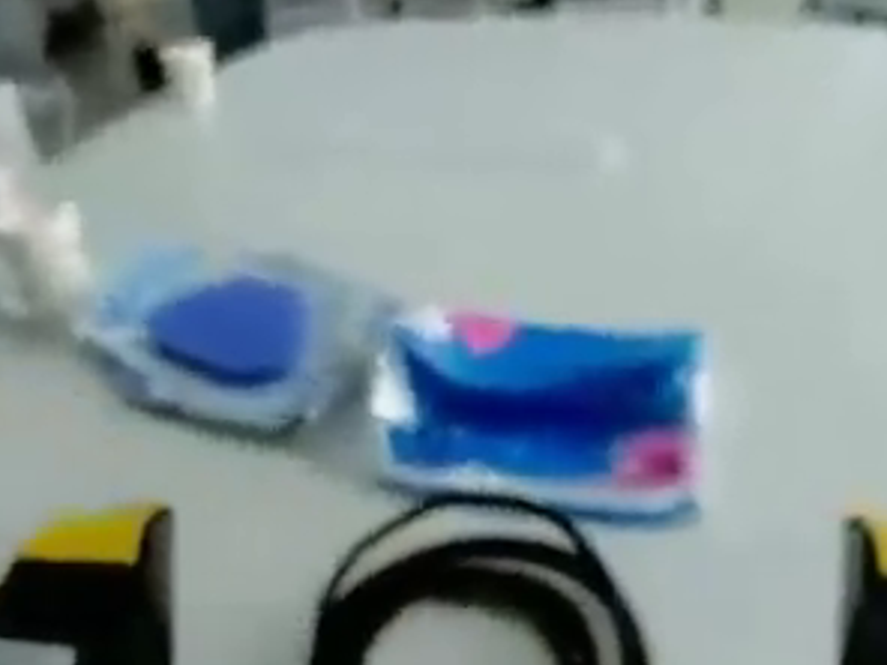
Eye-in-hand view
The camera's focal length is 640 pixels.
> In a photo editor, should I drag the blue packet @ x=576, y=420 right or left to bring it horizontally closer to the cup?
left
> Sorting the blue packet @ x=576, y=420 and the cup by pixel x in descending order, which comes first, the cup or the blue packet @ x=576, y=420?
the blue packet
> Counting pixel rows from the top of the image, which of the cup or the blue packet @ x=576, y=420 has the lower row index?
the cup
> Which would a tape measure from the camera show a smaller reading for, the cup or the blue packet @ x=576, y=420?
the blue packet
